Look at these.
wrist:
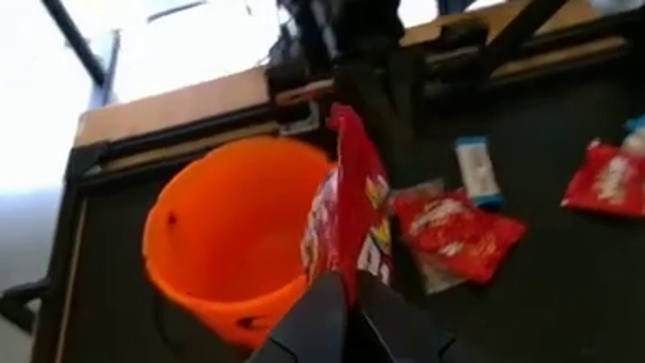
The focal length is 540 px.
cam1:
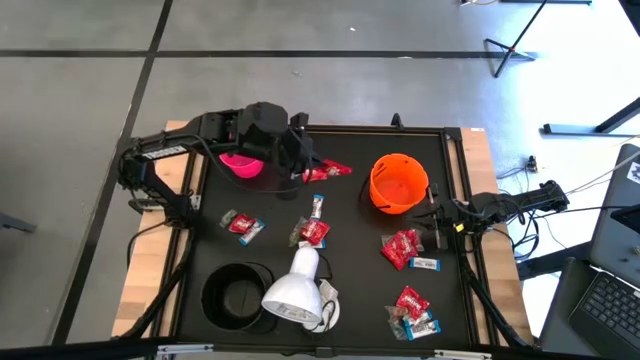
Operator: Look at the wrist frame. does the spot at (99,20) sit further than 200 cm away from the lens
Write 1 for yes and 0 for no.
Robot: 1
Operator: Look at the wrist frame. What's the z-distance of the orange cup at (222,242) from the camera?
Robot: 54.2 cm
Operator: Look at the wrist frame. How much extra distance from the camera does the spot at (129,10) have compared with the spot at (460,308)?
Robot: 219.7 cm
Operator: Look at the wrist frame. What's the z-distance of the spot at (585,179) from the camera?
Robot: 56.3 cm
